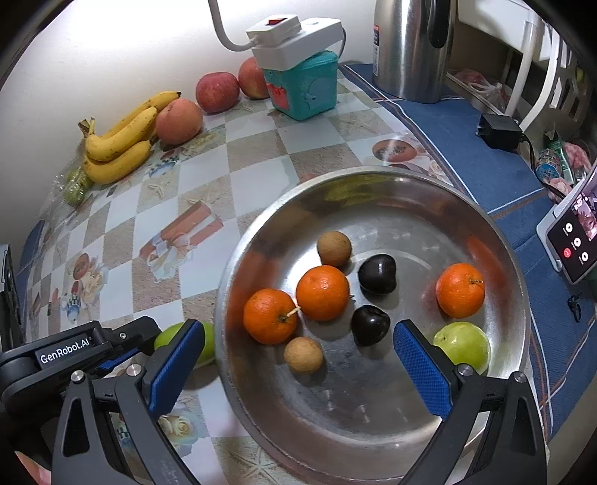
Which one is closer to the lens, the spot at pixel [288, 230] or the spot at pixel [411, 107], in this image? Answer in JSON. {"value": "spot at pixel [288, 230]"}
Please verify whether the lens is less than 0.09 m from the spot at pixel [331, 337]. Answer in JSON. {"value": false}
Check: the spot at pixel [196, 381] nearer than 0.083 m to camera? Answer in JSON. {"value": false}
